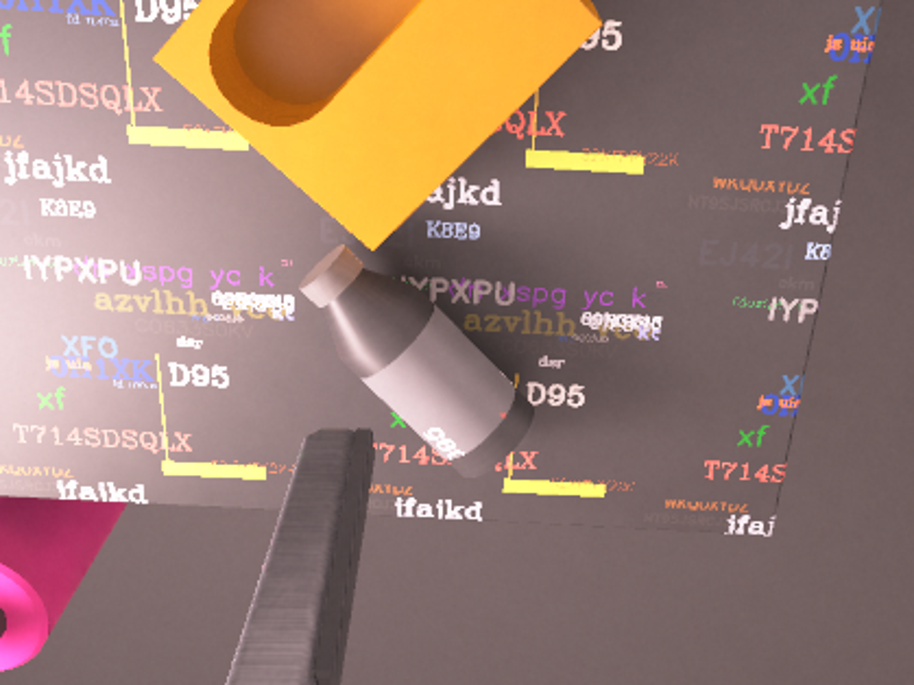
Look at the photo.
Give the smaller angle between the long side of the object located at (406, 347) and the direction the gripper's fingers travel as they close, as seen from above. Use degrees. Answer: 49
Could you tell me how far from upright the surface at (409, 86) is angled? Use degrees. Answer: 90
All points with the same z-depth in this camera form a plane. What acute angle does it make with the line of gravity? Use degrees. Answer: 63
